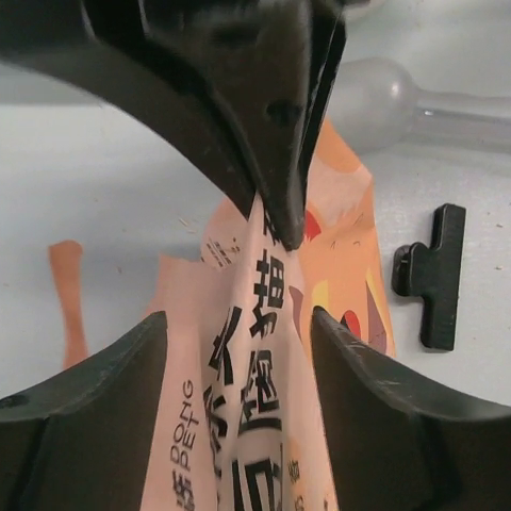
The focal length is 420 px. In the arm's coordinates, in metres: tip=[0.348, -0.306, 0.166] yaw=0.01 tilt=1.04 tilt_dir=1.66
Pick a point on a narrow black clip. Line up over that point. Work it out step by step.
Narrow black clip: pixel (425, 272)
Going straight down, the gripper lands at: (237, 308)
Offset right in the picture ≈ 0.106 m
Offset up in the picture ≈ 0.028 m
Picture right, in the arm's axes = (cos(yaw), sin(yaw)) = (cos(0.01), sin(0.01)) = (1.000, 0.010)
Picture up, in the arm's axes = (-sin(yaw), cos(yaw)) = (-0.010, 1.000)
Move = offset right · picture right + offset up · picture up = 0.106 · (1.000, 0.010) + 0.028 · (-0.010, 1.000) = (0.106, 0.029) m
Target = tip + move = (0.348, -0.306) + (0.106, 0.029) = (0.454, -0.277) m
Length of the move = √(0.106² + 0.029²) = 0.110 m
Lined up to begin with (within 0.02 m)? 0.110 ≥ 0.02, so no
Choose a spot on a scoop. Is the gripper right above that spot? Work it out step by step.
Scoop: pixel (380, 106)
Going straight down, the gripper lands at: (237, 308)
Offset right in the picture ≈ 0.081 m
Offset up in the picture ≈ 0.143 m
Picture right, in the arm's axes = (cos(yaw), sin(yaw)) = (cos(0.01), sin(0.01)) = (1.000, 0.010)
Picture up, in the arm's axes = (-sin(yaw), cos(yaw)) = (-0.010, 1.000)
Move = offset right · picture right + offset up · picture up = 0.081 · (1.000, 0.010) + 0.143 · (-0.010, 1.000) = (0.080, 0.144) m
Target = tip + move = (0.348, -0.306) + (0.080, 0.144) = (0.428, -0.162) m
Length of the move = √(0.080² + 0.144²) = 0.165 m
Lined up (within 0.02 m)? 0.165 ≥ 0.02, so no
